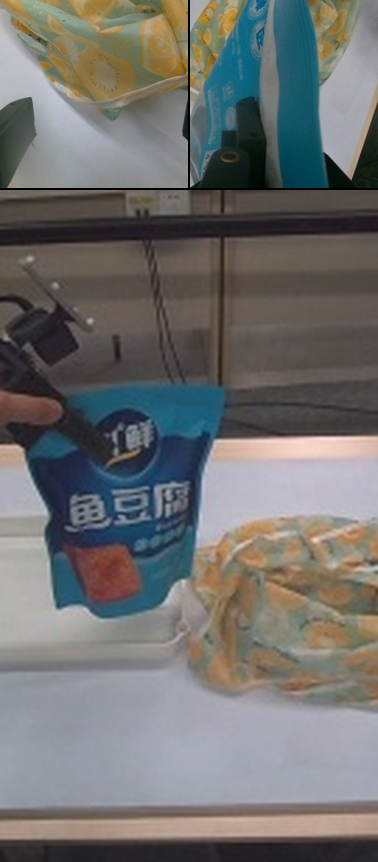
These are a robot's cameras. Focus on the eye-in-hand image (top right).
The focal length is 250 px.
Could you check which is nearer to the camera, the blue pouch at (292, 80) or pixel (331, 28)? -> blue pouch at (292, 80)
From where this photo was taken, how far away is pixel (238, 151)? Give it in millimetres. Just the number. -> 73
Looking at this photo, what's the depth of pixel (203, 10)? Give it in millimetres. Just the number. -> 395
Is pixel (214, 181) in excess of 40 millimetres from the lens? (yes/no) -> Yes
